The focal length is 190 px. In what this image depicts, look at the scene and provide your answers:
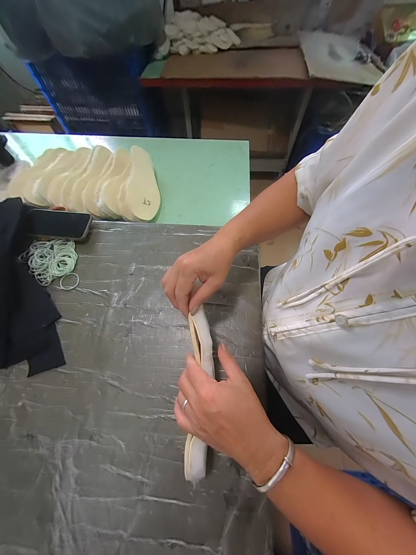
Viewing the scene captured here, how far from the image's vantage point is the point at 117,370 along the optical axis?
342mm

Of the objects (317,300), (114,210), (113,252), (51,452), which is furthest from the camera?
(114,210)

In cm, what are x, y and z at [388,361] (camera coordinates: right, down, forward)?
(16.0, 7.5, 16.6)

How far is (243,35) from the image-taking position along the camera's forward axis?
1142mm

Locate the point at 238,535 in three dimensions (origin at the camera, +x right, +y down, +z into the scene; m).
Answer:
(0.040, 0.340, 0.246)

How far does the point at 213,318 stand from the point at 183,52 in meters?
1.60

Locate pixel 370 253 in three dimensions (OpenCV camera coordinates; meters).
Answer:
(0.161, -0.024, 0.185)

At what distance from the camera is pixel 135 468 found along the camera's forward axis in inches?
11.09

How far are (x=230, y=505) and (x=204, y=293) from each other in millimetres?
292

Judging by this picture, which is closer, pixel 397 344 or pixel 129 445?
pixel 397 344

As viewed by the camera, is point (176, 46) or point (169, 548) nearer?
point (169, 548)

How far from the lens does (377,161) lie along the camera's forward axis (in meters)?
0.19

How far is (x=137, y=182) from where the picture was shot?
0.53m

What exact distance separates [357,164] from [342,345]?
0.19m

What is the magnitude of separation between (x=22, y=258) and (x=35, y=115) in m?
1.81

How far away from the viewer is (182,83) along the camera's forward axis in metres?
1.06

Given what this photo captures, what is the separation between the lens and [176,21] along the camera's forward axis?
3.631 feet

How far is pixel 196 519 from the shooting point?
0.835 ft

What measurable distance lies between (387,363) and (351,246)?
0.11 meters

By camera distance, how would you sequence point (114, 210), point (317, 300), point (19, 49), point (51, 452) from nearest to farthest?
point (317, 300)
point (51, 452)
point (114, 210)
point (19, 49)

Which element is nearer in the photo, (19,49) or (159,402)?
(159,402)

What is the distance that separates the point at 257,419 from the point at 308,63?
1.50 meters

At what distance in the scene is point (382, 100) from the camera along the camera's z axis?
0.20m
